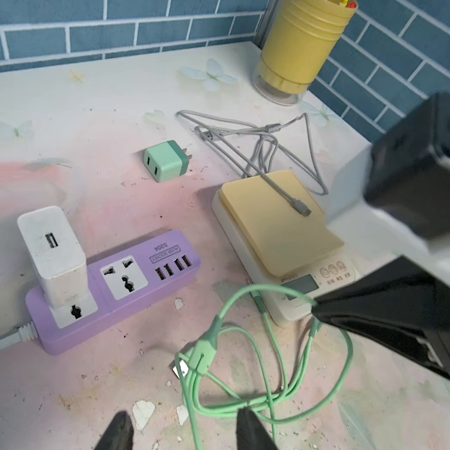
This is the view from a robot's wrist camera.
Question: If a sheet were pulled sideways across the picture so it covered the green wall adapter near (166,160) before the white charger near (53,246), which side would it come from, left or right?
1: right
2: left
Answer: 1: right

Question: Between the claim that the white charger near (53,246) is further left than the purple power strip near (133,282) and the claim that the purple power strip near (133,282) is further left than the white charger near (53,246), which is correct, the first claim or the second claim?
1: the second claim
2: the first claim
Answer: 2: the first claim

Question: If the two vertical halves of the frame changed places, would the purple power strip near (133,282) be found to the right of the centre line?
1: no
2: yes
Answer: 2: yes

